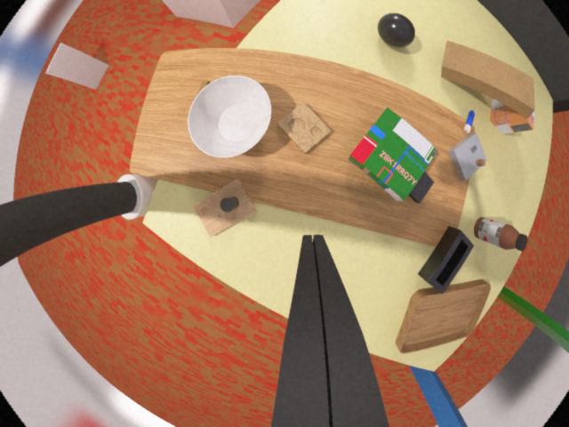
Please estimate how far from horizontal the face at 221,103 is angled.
52°
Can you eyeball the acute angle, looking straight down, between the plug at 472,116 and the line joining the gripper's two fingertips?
59°
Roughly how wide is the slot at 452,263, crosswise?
3.0 cm
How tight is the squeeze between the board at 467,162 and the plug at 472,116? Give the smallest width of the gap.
0.6 cm
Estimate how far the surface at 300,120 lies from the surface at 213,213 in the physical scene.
20.3 cm
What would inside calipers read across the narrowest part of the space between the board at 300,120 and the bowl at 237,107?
2.3 cm
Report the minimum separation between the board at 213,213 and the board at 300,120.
10.3 cm
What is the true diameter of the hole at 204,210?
1.4 cm
